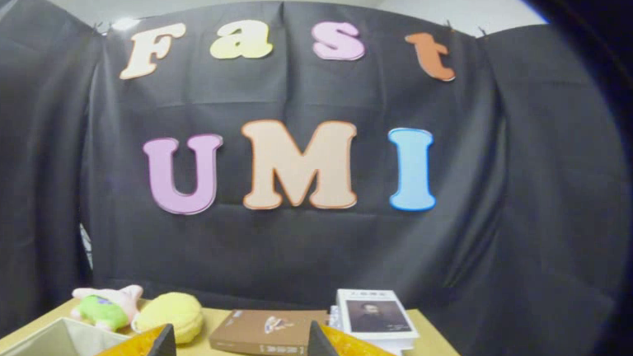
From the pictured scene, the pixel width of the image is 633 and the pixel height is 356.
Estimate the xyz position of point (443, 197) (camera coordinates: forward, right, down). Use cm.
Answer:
(92.7, 47.4, 5.8)

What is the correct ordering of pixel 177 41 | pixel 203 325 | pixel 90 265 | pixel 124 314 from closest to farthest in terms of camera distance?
pixel 124 314
pixel 203 325
pixel 90 265
pixel 177 41

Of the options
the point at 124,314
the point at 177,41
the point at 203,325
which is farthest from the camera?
the point at 177,41

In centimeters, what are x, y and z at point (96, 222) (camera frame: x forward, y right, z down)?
(80.9, -86.9, 17.3)

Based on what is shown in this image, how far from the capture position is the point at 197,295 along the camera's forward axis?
0.834 m

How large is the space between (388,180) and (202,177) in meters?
0.649

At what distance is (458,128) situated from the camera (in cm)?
95.5

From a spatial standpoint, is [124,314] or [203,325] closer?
[124,314]

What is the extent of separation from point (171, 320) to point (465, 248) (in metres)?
1.007

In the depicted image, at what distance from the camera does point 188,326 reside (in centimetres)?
47.0

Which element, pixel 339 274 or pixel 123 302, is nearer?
pixel 123 302

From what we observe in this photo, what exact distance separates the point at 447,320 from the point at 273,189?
36.14 inches

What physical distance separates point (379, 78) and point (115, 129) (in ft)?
3.564

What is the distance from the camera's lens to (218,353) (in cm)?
45.7

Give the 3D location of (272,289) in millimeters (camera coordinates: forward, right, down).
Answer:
(859, -141, 444)

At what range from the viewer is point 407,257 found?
2.918 ft

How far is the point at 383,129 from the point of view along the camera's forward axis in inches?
36.97

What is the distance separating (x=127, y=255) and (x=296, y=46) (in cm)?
119.1

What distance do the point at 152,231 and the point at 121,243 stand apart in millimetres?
185

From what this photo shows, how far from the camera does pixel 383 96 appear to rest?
3.127 feet

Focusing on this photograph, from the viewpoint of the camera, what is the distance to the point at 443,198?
926mm

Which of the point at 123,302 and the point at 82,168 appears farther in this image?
the point at 82,168

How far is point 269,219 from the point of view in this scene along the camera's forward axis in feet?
2.906
